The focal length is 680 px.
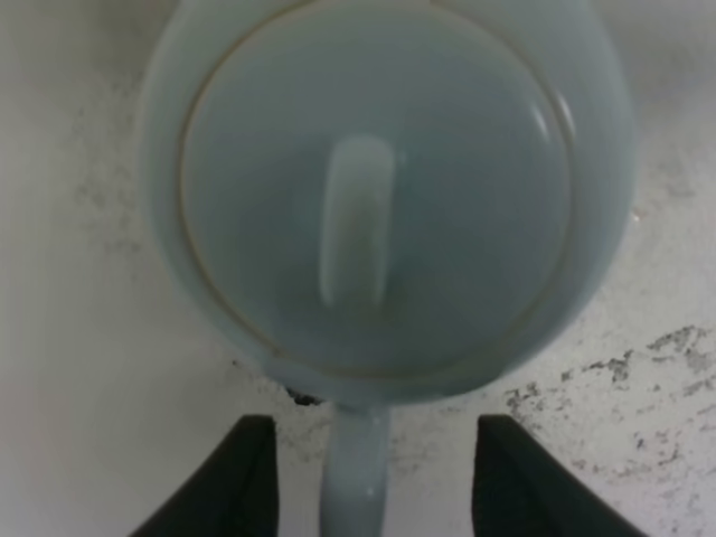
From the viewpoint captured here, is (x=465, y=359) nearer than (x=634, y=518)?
Yes

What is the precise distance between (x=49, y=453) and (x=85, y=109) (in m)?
0.098

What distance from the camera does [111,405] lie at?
7.24 inches

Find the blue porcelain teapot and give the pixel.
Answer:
(382, 190)

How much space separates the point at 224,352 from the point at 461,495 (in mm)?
73

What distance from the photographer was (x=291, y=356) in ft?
0.302

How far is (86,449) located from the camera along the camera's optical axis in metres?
0.190

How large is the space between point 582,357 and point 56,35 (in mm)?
142

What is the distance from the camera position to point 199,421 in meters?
0.182

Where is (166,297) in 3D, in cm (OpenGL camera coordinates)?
(-5.0, -0.6, -17.1)

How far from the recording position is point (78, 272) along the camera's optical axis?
0.171 meters

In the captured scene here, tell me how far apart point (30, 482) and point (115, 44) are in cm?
12.6

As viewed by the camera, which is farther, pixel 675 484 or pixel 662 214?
pixel 675 484

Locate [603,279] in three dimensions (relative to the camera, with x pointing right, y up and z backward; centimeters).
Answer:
(5.4, -0.1, -15.3)

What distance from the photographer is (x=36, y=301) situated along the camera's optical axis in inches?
6.91

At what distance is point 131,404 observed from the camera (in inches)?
7.21

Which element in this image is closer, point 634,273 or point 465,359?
point 465,359

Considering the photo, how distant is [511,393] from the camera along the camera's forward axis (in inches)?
6.68
